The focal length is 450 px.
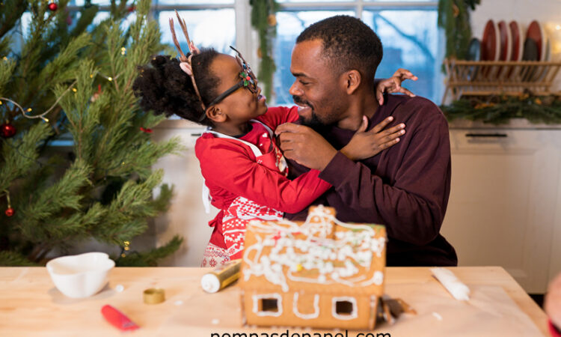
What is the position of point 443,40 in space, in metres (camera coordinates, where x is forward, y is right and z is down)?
(2.81, 1.02, -0.80)

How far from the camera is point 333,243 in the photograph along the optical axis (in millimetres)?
772

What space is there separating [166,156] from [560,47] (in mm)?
2423

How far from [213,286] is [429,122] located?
0.77m

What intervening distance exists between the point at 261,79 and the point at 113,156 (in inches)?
42.3

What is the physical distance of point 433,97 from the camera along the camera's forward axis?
9.55 ft

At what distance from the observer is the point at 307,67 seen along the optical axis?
1335mm

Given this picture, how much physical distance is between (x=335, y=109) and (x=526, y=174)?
1.68 m

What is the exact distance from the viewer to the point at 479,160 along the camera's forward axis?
99.5 inches

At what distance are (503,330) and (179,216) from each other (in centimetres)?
211

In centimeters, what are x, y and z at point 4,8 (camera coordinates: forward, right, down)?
(190, -116, -67)

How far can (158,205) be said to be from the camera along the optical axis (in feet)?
8.09

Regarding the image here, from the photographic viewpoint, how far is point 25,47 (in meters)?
1.89

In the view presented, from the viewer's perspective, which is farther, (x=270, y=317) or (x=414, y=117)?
(x=414, y=117)

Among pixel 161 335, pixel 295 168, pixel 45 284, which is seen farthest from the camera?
pixel 295 168

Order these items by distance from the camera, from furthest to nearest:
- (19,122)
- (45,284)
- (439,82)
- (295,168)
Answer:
1. (439,82)
2. (19,122)
3. (295,168)
4. (45,284)

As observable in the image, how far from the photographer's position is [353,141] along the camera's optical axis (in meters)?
1.29

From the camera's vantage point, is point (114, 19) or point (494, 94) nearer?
point (114, 19)

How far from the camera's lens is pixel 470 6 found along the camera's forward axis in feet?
8.66

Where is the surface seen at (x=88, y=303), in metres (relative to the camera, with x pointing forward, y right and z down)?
(0.90, -0.38, 0.27)

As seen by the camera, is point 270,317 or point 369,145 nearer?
point 270,317

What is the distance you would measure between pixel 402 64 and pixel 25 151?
221 cm

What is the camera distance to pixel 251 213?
142cm
